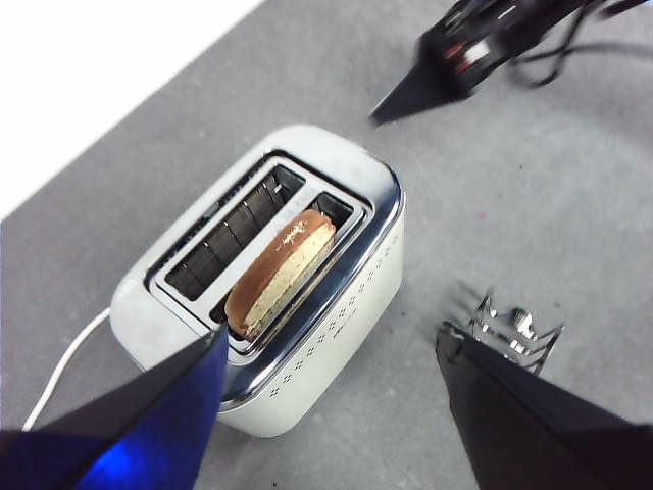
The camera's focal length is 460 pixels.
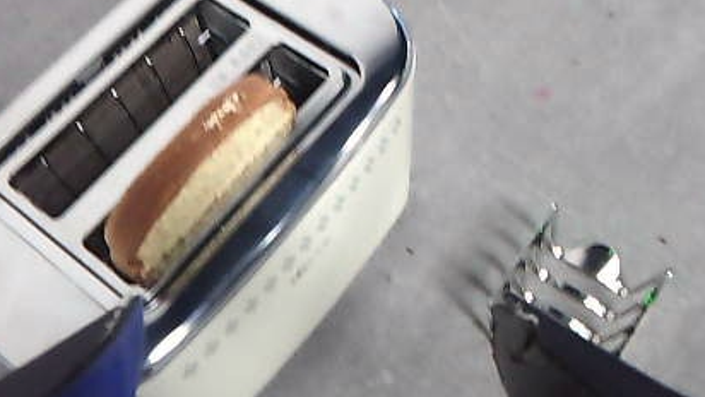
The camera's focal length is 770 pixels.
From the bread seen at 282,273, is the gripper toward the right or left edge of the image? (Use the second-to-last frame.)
right
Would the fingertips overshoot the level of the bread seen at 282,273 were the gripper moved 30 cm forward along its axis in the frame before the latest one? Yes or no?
yes
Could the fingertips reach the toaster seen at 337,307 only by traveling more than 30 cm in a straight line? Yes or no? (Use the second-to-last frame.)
no
